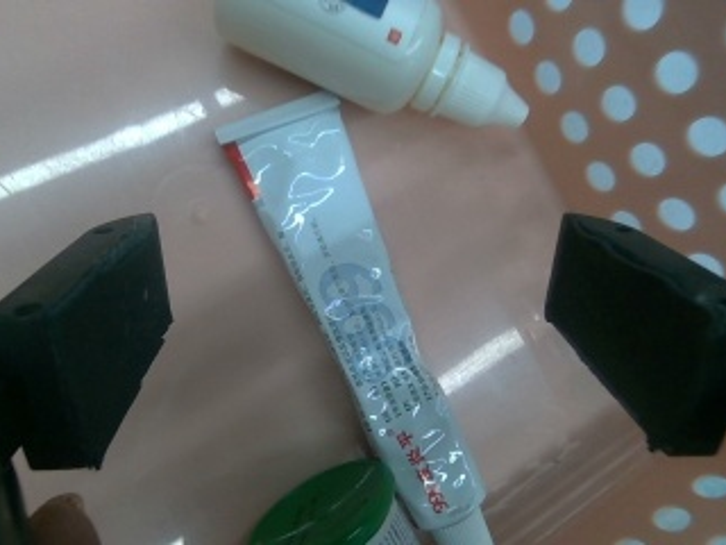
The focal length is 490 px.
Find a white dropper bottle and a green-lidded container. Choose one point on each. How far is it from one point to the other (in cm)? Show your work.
White dropper bottle: pixel (361, 42), depth ≈ 11.3 cm
Green-lidded container: pixel (330, 512), depth ≈ 11.2 cm
Gap across the image ≈ 10.8 cm
Depth gap = 11.3 - 11.2 = 0.1 cm
Straight-line distance = √(gap across the image² + depth gap²) = √(10.8² + 0.1²) = 10.8 cm
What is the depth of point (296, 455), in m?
0.136
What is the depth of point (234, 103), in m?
0.136
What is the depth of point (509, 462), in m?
0.146
